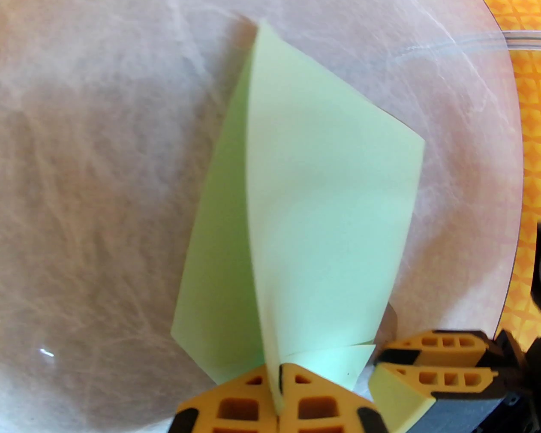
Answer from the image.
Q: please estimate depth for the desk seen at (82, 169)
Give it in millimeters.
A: approximately 58 millimeters
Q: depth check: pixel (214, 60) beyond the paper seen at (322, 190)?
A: no
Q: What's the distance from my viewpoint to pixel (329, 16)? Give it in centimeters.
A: approximately 9.1 centimeters
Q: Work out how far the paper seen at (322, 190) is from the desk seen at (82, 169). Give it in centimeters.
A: approximately 7.4 centimeters
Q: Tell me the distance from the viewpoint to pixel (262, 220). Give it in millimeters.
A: approximately 86 millimeters
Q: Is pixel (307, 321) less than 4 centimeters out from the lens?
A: no
